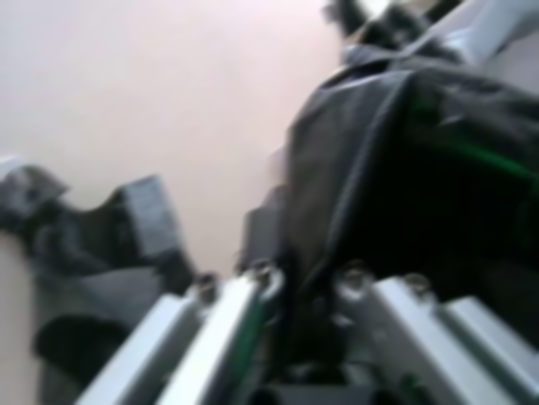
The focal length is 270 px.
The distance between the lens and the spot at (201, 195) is 60 cm.
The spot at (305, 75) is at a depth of 123 cm.
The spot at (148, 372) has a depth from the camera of 6 cm.
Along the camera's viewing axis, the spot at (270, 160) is 83 cm out.
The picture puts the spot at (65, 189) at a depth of 37 cm.
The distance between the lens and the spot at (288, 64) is 113 cm.
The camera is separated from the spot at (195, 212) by 57 cm.
